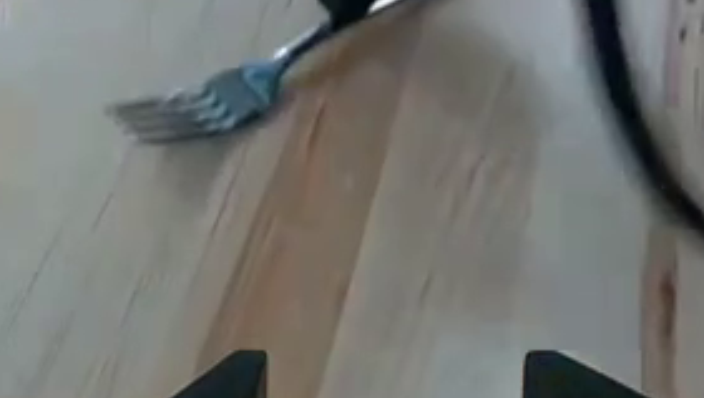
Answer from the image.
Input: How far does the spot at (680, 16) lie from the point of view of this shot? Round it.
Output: 30cm
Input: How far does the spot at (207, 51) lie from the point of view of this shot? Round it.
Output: 25cm
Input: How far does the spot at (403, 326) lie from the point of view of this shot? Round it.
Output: 21cm
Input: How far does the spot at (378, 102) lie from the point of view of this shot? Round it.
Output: 25cm
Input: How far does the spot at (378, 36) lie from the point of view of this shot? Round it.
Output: 27cm
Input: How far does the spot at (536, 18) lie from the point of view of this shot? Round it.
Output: 28cm
